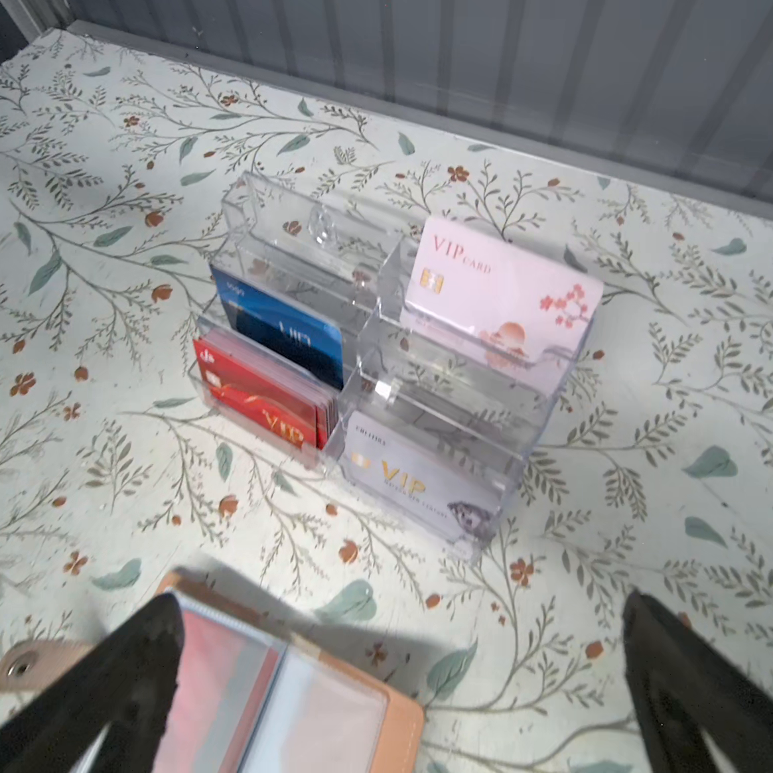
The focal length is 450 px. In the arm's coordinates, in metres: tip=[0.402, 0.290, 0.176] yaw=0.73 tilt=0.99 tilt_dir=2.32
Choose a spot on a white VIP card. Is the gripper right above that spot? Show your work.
White VIP card: pixel (385, 462)
Where the gripper would land: (406, 632)
Gap right in the image ≈ -0.010 m
Gap up in the image ≈ 0.075 m
Image right, in the arm's axes = (cos(yaw), sin(yaw)) = (cos(0.73), sin(0.73)) = (0.745, 0.667)
Image up, in the arm's axes = (-sin(yaw), cos(yaw)) = (-0.667, 0.745)
Move = gap right * image right + gap up * image up = -0.010 * (0.745, 0.667) + 0.075 * (-0.667, 0.745) = (-0.057, 0.049) m
Target = tip + move = (0.402, 0.290) + (-0.057, 0.049) = (0.345, 0.339) m
Distance to move = sqrt((-0.057)^2 + 0.049^2) = 0.075 m
Lined up (within 0.02 m)? 0.075 >= 0.02, so no
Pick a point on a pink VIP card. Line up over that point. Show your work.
Pink VIP card: pixel (509, 298)
Where the gripper would land: (406, 632)
Gap right in the image ≈ 0.050 m
Gap up in the image ≈ 0.127 m
Image right, in the arm's axes = (cos(yaw), sin(yaw)) = (cos(0.73), sin(0.73)) = (0.745, 0.667)
Image up, in the arm's axes = (-sin(yaw), cos(yaw)) = (-0.667, 0.745)
Move = gap right * image right + gap up * image up = 0.050 * (0.745, 0.667) + 0.127 * (-0.667, 0.745) = (-0.047, 0.128) m
Target = tip + move = (0.402, 0.290) + (-0.047, 0.128) = (0.355, 0.418) m
Distance to move = sqrt((-0.047)^2 + 0.128^2) = 0.136 m
Lined up to begin with (within 0.02 m)? 0.136 >= 0.02, so no
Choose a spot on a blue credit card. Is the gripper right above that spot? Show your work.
Blue credit card: pixel (297, 334)
Where the gripper would land: (406, 632)
Gap right in the image ≈ -0.059 m
Gap up in the image ≈ 0.136 m
Image right, in the arm's axes = (cos(yaw), sin(yaw)) = (cos(0.73), sin(0.73)) = (0.745, 0.667)
Image up, in the arm's axes = (-sin(yaw), cos(yaw)) = (-0.667, 0.745)
Move = gap right * image right + gap up * image up = -0.059 * (0.745, 0.667) + 0.136 * (-0.667, 0.745) = (-0.135, 0.062) m
Target = tip + move = (0.402, 0.290) + (-0.135, 0.062) = (0.267, 0.352) m
Distance to move = sqrt((-0.135)^2 + 0.062^2) = 0.149 m
Lined up (within 0.02 m)? 0.149 >= 0.02, so no
